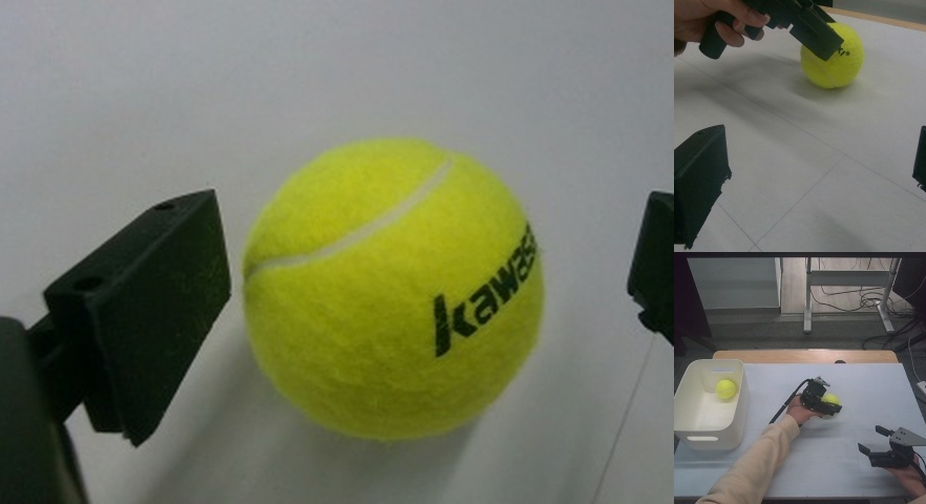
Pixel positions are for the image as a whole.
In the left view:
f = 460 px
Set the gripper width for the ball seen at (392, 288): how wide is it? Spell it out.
six centimetres
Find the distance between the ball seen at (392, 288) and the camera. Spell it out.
seven centimetres
